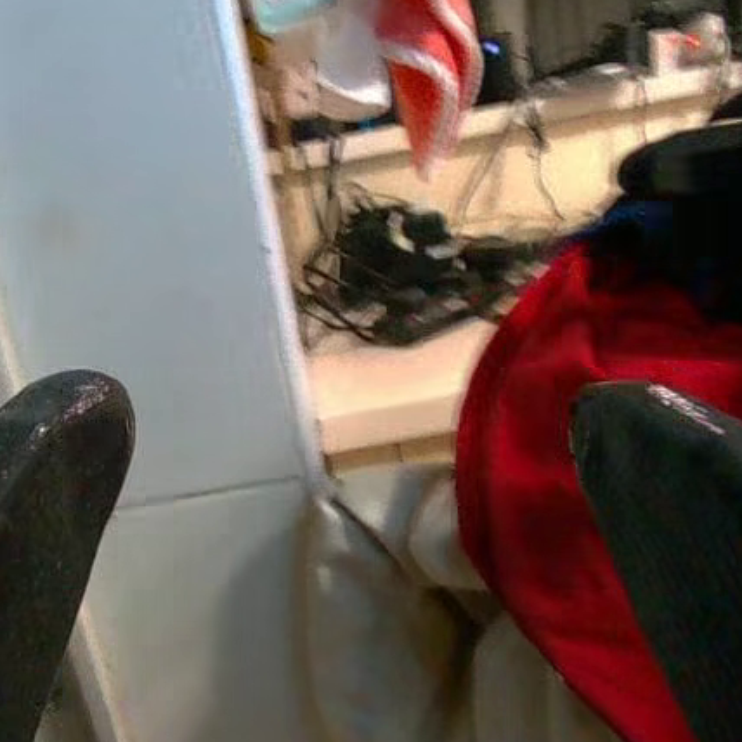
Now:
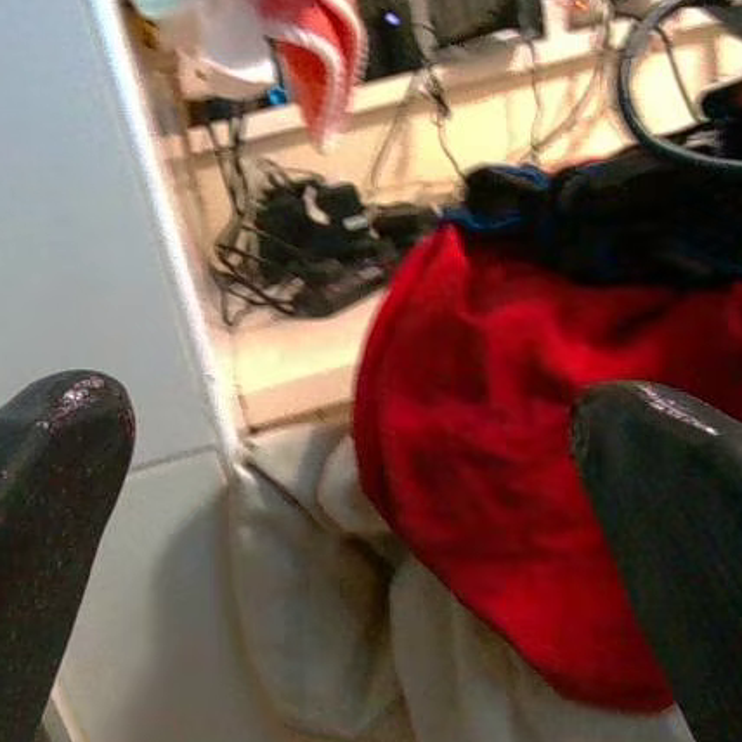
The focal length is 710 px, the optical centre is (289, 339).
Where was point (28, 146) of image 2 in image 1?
[141, 154]
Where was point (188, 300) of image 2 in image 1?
[283, 317]
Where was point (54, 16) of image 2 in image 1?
[179, 25]
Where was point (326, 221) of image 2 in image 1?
[411, 248]
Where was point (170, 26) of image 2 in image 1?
[286, 43]
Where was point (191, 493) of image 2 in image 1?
[269, 521]
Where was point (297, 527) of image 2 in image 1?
[379, 570]
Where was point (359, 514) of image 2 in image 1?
[452, 566]
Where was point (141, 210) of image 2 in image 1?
[247, 226]
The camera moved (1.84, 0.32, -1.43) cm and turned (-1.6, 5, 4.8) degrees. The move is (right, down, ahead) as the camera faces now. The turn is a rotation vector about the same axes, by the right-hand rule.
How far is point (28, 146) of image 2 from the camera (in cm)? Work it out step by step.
In image 1: (141, 154)
Lens distortion: small
Without the rotation = (141, 154) rotated by (1.6, -5, -4.8) degrees = (57, 144)
Shift in x = 57 − 28 = 29 px
Pixels from centre = 57 − 289 = -232 px
Depth = (focal length × move right − pixels from centre × move ahead) / shift = (710 × 1.84 − (-232) × (-1.43)) / 29 = (1306.4 − 331.76) / 29 = 974.64 / 29 = 33.6 cm
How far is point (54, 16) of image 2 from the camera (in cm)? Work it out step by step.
In image 1: (179, 25)
Lens distortion: small
Without the rotation = (179, 25) rotated by (1.6, -5, -4.8) degrees = (85, 8)
Shift in x = 85 − 54 = 31 px
Pixels from centre = 85 − 289 = -204 px
Depth = (focal length × move right − pixels from centre × move ahead) / shift = (710 × 1.84 − (-204) × (-1.43)) / 31 = (1306.4 − 291.72) / 31 = 1014.68 / 31 = 32.7 cm
